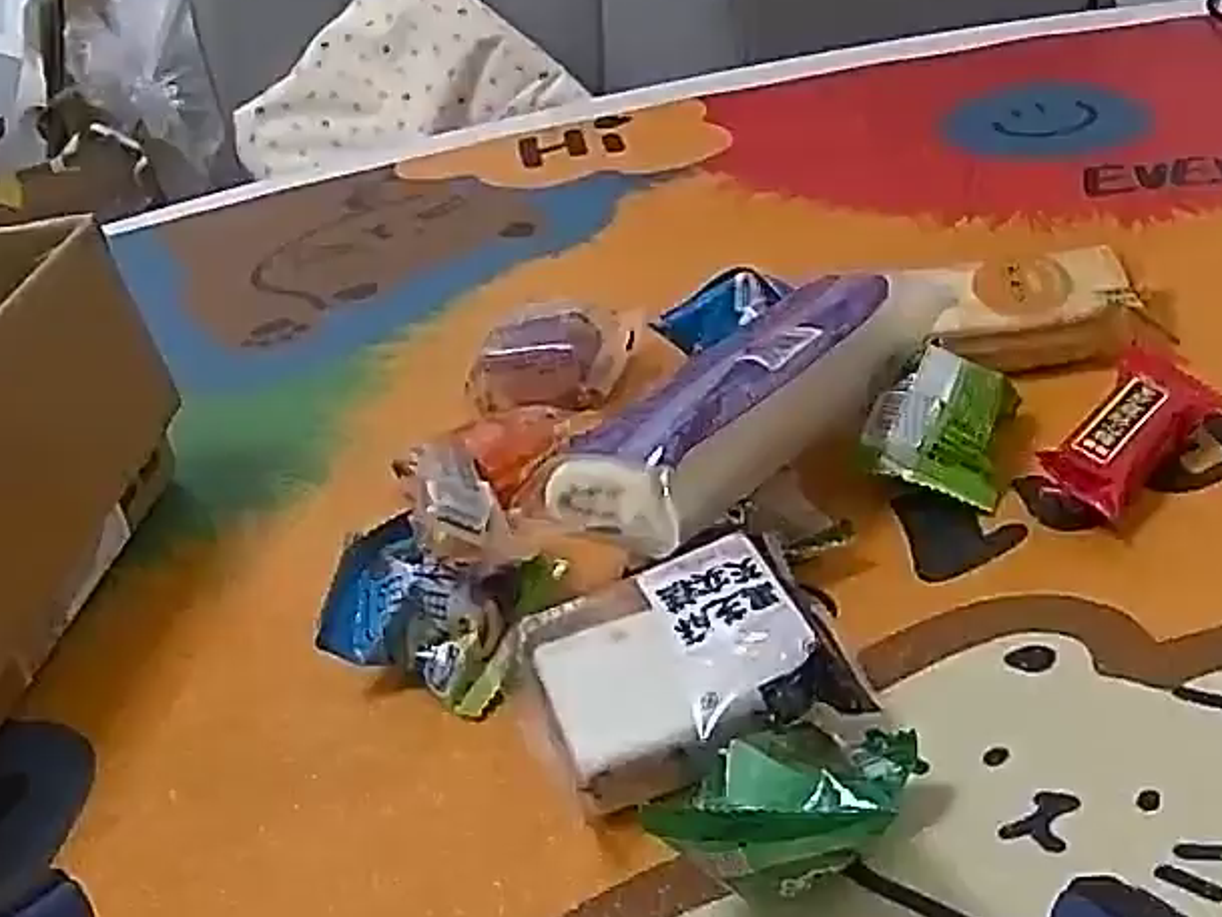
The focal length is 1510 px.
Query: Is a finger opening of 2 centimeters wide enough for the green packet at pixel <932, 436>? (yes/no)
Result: No
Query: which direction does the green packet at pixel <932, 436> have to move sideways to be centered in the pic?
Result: Left
